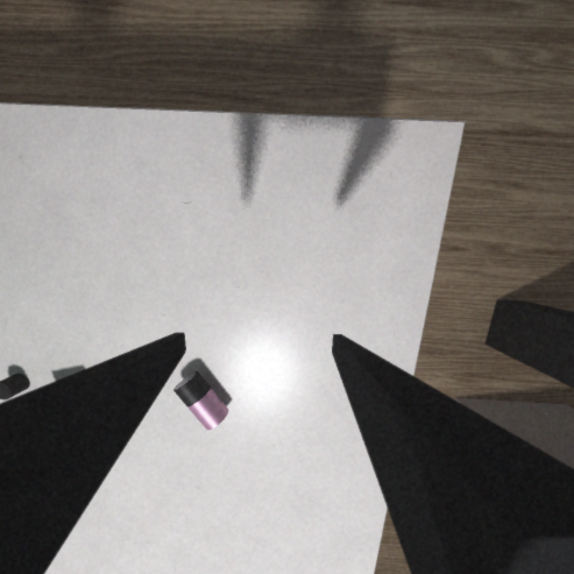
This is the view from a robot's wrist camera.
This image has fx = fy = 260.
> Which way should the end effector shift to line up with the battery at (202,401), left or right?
Left for the battery at (202,401).
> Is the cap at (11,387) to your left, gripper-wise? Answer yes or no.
yes
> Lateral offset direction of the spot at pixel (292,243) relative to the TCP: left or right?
The spot at pixel (292,243)? right.
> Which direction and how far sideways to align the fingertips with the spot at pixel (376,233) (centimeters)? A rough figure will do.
11 cm to the right to line up with the spot at pixel (376,233).
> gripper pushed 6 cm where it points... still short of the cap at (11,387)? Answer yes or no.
yes
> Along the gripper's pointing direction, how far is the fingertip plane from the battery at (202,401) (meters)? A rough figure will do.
The battery at (202,401) is 0.12 m ahead.
